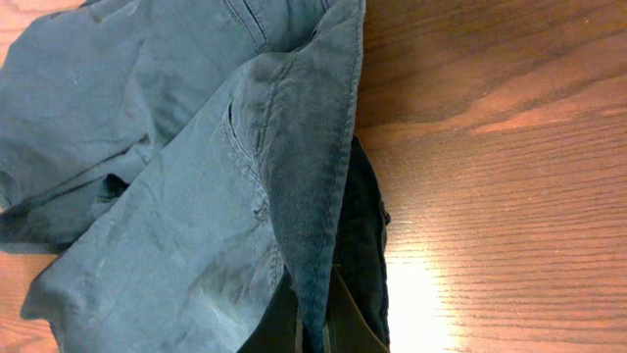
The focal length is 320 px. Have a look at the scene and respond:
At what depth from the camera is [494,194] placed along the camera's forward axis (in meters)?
0.23

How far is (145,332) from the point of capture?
346mm

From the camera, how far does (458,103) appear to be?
0.753 ft

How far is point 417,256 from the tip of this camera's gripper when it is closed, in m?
0.17

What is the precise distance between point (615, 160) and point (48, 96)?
512 mm

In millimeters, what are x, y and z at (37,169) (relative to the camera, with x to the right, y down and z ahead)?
(-322, -7, 372)

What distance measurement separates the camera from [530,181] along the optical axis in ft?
0.71

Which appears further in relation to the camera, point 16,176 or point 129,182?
point 16,176

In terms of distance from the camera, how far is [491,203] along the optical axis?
8.91 inches

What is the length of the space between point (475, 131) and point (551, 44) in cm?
7.1

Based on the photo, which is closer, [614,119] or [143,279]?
[614,119]

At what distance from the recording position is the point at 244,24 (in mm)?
273

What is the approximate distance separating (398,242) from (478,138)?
0.319 ft

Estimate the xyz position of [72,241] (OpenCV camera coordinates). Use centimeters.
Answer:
(-28.8, 8.1, 38.1)

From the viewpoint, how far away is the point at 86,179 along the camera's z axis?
0.35 meters

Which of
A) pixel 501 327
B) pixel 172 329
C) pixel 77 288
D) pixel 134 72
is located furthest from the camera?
pixel 77 288

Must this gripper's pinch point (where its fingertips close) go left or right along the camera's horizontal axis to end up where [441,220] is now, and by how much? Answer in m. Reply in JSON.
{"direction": "right", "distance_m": 0.099}

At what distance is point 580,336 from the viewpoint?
212 mm

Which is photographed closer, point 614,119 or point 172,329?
point 614,119

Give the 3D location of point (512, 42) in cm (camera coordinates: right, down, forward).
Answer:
(13.9, -9.0, 21.5)

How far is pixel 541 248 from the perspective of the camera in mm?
217

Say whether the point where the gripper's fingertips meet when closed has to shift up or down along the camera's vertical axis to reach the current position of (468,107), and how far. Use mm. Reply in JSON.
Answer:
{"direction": "up", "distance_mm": 83}

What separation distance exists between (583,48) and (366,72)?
139 mm

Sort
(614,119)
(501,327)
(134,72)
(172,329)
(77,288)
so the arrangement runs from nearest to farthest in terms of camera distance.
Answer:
(614,119)
(501,327)
(134,72)
(172,329)
(77,288)

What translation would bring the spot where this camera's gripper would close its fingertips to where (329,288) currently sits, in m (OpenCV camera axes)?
(0.005, -0.007, -0.016)

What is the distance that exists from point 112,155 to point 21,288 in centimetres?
26.4

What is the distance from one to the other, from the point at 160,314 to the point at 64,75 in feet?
0.91
